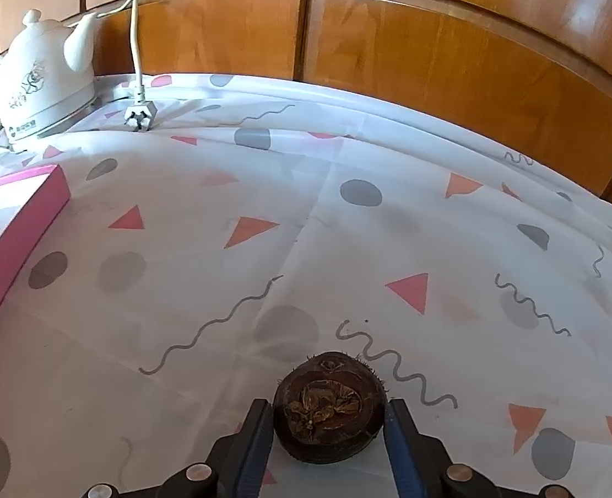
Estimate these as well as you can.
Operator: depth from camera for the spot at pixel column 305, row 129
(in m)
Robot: It's 0.305 meters away.
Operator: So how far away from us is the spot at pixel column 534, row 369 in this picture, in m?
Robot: Around 0.149 meters.
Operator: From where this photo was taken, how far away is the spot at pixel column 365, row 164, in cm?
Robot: I'd say 24.6 centimeters.
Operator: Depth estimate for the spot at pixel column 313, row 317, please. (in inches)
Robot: Roughly 6.4 inches.
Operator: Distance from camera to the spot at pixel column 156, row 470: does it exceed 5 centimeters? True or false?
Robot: true
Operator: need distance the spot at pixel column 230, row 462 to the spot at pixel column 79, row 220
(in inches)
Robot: Roughly 8.2 inches in a straight line.
